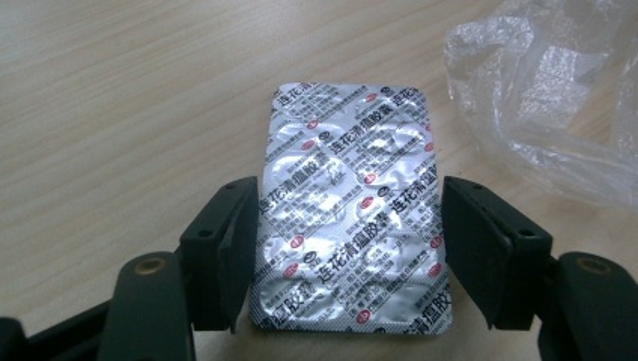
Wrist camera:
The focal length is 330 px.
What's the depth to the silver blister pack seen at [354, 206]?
9.0 centimetres.
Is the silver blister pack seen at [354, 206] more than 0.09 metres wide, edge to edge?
No.
